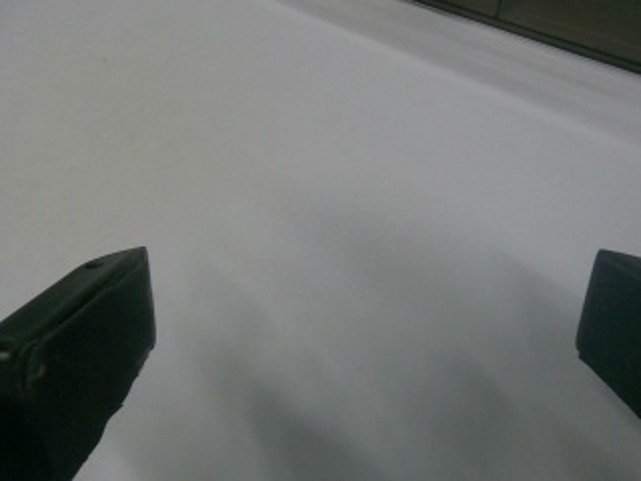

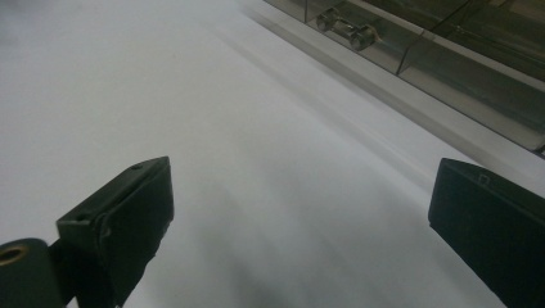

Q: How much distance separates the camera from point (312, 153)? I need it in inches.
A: 6.5 inches
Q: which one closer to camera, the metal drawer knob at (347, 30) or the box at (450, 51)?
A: The box
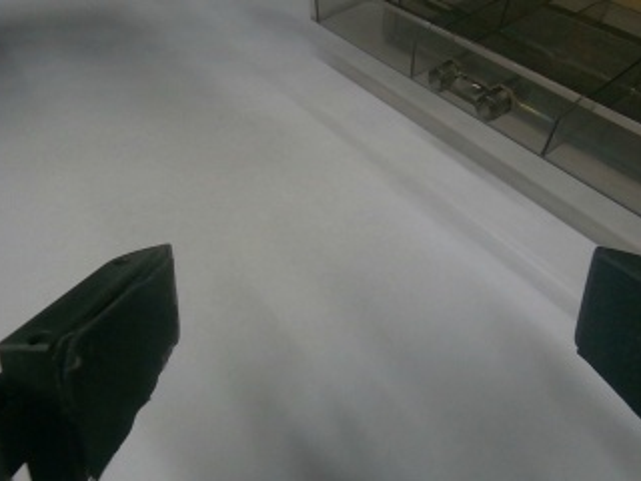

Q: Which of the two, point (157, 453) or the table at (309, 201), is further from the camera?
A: The table at (309, 201)
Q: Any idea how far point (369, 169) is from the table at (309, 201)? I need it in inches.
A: 1.4 inches
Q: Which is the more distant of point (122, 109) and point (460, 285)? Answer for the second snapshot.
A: Point (122, 109)
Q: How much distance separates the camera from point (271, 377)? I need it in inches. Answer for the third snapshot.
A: 5.9 inches
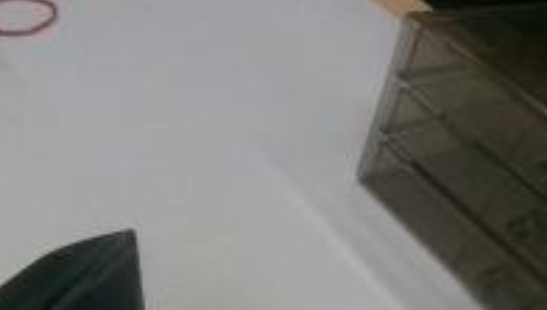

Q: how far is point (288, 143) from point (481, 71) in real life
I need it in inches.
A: 5.4 inches
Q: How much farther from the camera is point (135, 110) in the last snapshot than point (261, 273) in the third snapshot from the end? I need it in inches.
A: 9.7 inches
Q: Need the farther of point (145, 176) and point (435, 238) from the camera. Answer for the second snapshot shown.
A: Point (435, 238)
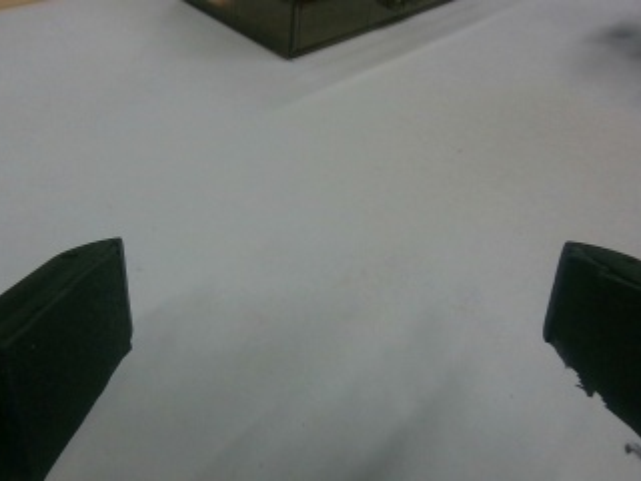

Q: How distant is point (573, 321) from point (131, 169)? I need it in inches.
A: 7.4 inches
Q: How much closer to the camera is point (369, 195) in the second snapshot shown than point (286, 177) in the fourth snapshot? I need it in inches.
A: 7.7 inches
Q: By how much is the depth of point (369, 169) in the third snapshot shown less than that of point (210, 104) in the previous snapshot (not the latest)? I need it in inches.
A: 7.0 inches
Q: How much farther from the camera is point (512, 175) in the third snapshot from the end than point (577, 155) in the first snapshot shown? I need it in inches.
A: 2.0 inches
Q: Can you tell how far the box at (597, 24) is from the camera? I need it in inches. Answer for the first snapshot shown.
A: 6.9 inches
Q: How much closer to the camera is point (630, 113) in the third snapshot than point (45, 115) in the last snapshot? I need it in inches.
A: 1.2 inches
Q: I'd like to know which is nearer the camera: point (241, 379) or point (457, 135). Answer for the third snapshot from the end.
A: Point (241, 379)
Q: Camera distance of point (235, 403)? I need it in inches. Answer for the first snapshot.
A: 4.8 inches
